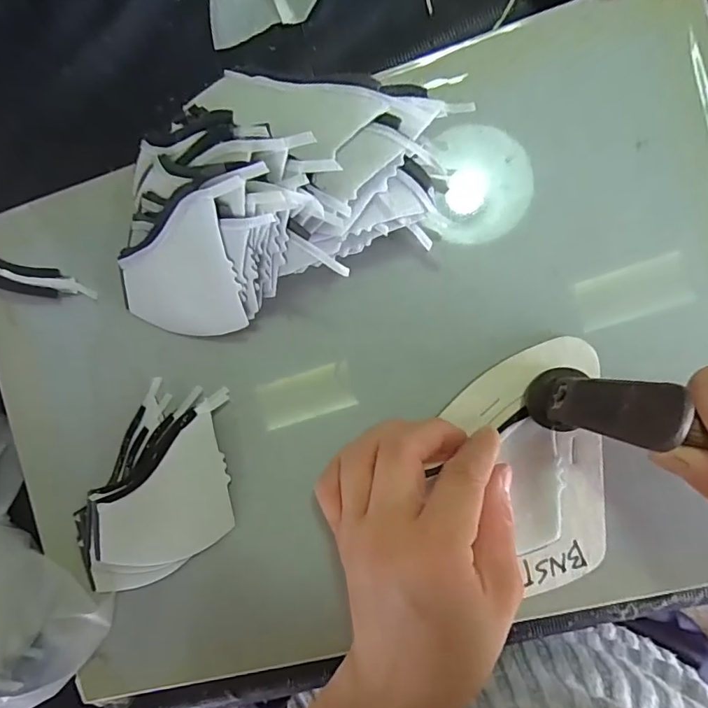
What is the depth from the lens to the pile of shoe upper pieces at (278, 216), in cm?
21.3
